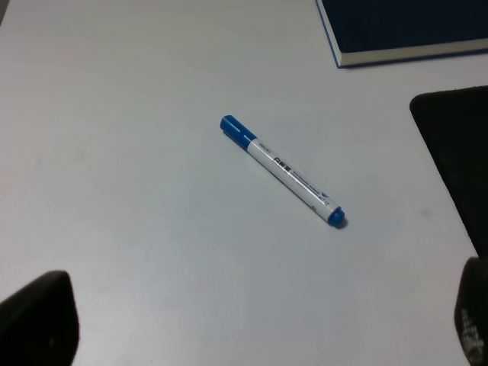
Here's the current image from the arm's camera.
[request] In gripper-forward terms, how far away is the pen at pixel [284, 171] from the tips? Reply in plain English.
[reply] 10.0 inches.
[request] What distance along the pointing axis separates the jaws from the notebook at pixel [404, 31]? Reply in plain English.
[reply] That'd be 15.7 inches.
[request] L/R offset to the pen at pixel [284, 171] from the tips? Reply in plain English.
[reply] Best guess: 1.1 inches to the right.
